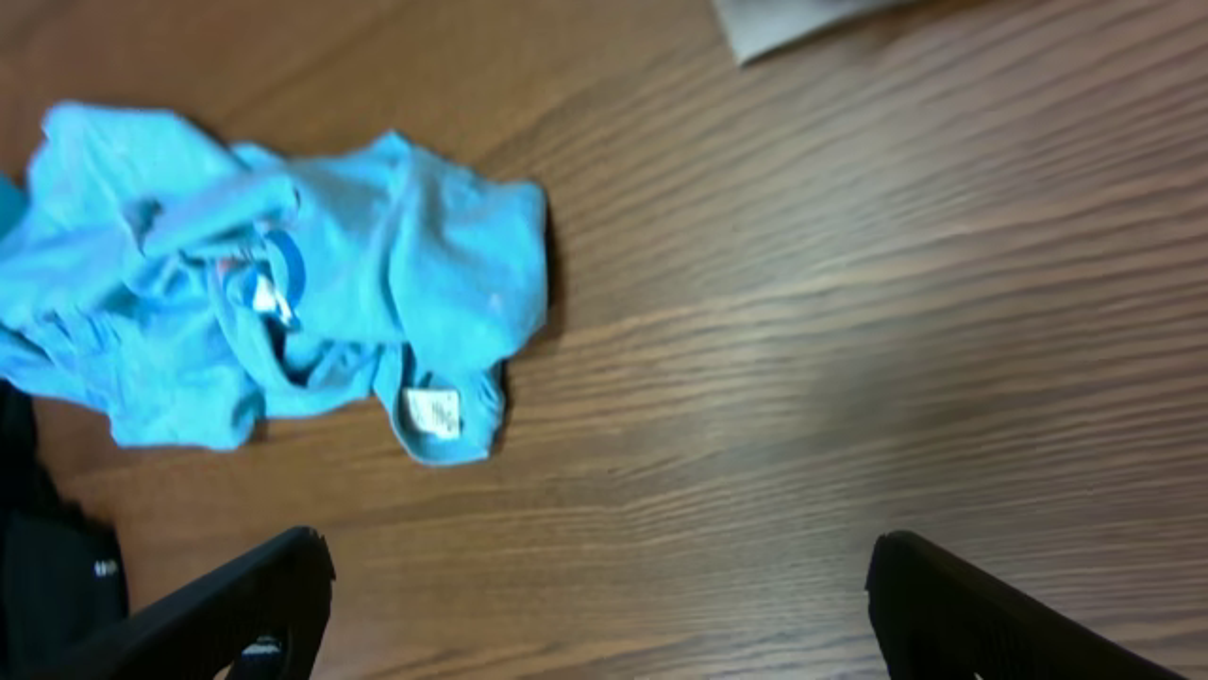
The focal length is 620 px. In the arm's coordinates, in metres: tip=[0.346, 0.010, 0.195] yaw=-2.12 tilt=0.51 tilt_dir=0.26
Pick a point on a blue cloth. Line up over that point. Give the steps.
Blue cloth: at (240, 286)
Where the gripper would land: (768, 381)
Error right in the picture ≈ -0.295 m
Error up in the picture ≈ 0.043 m
Picture right, in the arm's axes = (cos(yaw), sin(yaw)) = (cos(-2.12), sin(-2.12)) = (-0.522, -0.853)
Picture up, in the arm's axes = (-sin(yaw), cos(yaw)) = (0.853, -0.522)
Move = error right × picture right + error up × picture up = -0.295 × (-0.522, -0.853) + 0.043 × (0.853, -0.522) = (0.191, 0.229) m
New position = tip + move = (0.346, 0.010) + (0.191, 0.229) = (0.537, 0.239) m
Length of the move = √(0.191² + 0.229²) = 0.298 m
Lined up before moving (within 0.02 m)? 0.298 ≥ 0.02, so no
